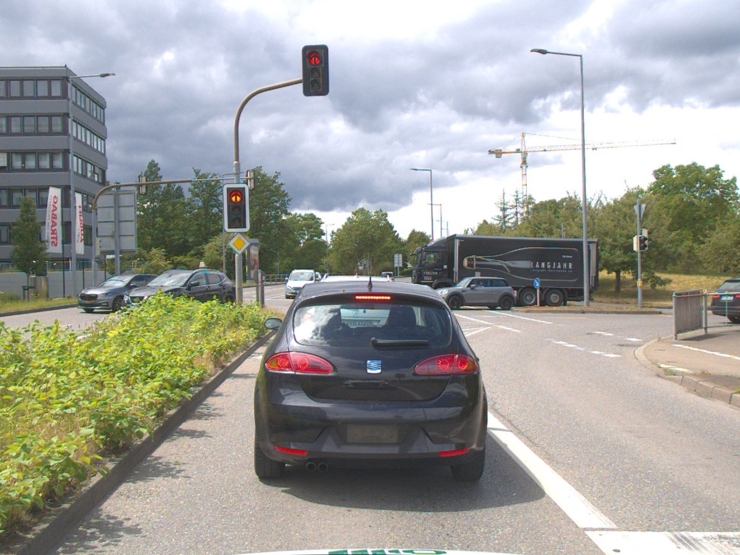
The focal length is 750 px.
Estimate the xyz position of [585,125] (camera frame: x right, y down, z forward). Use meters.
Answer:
(9.13, -6.13, 31.88)

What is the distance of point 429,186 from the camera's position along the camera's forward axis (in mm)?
67121

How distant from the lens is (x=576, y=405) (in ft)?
29.4

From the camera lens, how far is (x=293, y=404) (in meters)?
5.12

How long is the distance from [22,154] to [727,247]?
203ft

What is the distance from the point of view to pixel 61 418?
5.83 m

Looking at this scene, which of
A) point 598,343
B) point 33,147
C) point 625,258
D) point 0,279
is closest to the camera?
point 598,343

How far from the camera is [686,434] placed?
7.49 meters

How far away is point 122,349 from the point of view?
878 centimetres

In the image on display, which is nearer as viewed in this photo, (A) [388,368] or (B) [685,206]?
(A) [388,368]

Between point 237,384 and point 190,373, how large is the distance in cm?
164

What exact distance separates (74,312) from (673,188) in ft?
184

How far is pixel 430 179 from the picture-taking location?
66834 mm

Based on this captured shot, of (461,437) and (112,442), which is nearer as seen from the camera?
(461,437)

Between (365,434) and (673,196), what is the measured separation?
2581 inches

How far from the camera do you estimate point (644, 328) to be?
2127cm

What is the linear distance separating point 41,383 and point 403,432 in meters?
4.43

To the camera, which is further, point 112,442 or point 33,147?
point 33,147

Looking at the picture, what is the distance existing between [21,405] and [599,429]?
5.46 meters

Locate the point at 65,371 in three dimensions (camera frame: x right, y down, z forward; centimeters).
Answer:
(-327, 96, 793)

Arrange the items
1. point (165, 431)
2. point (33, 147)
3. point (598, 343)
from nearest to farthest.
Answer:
1. point (165, 431)
2. point (598, 343)
3. point (33, 147)

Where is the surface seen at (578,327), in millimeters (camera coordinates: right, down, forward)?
(6070, 1383, 21965)

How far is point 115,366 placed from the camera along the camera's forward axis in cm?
761
